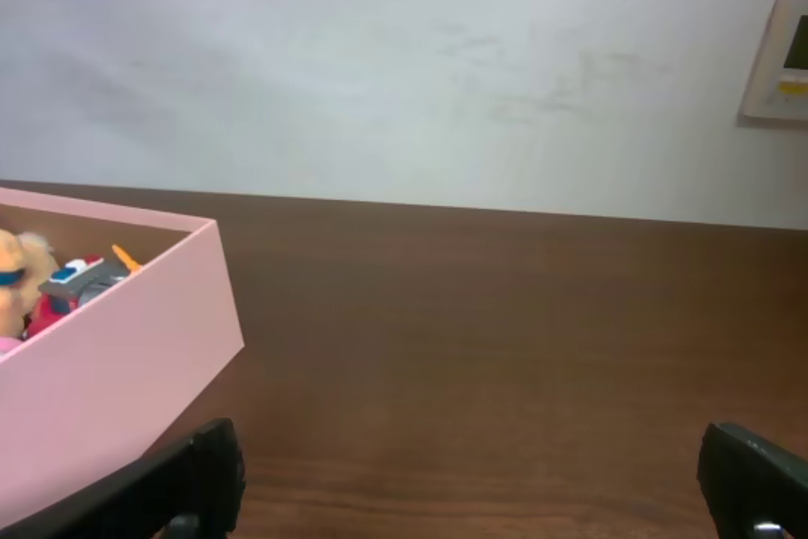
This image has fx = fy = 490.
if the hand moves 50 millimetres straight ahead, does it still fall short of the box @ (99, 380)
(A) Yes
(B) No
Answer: (A)
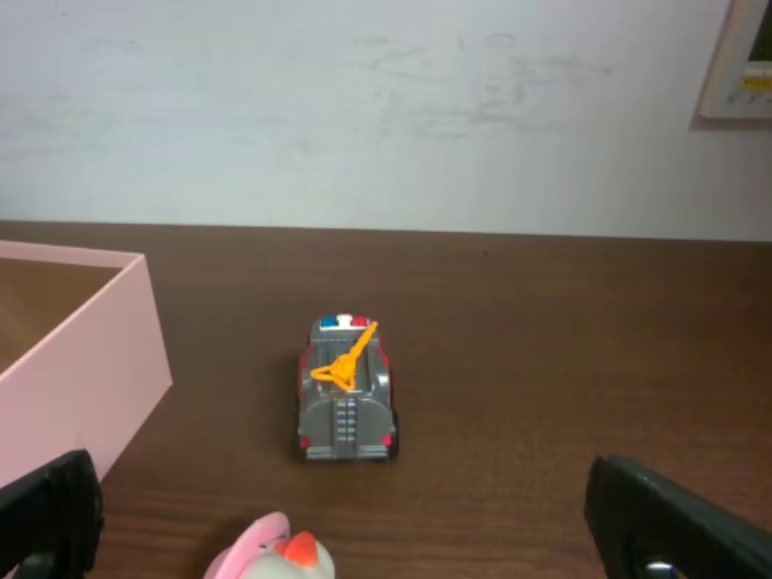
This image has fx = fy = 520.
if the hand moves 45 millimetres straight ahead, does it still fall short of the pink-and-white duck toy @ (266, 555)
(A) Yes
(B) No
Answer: (A)
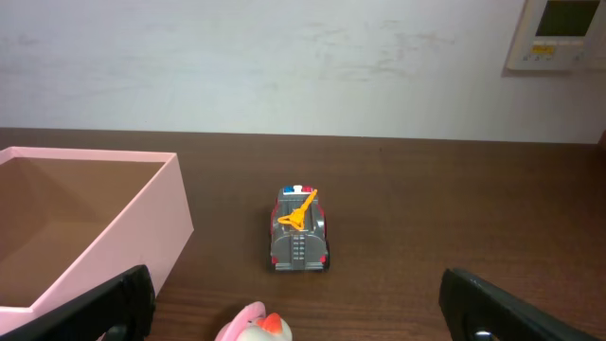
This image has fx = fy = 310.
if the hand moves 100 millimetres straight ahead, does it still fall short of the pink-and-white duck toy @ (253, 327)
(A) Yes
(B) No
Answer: (B)
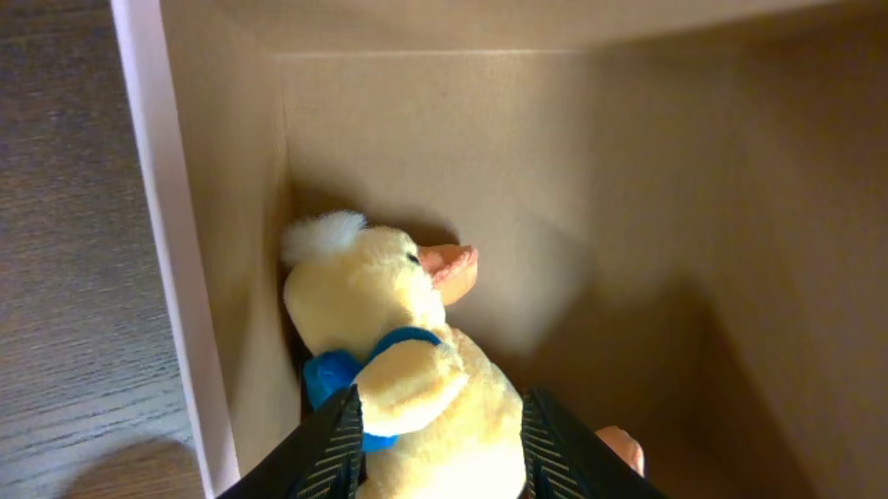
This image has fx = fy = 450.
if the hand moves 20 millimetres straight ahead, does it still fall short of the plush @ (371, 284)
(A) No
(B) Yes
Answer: (B)
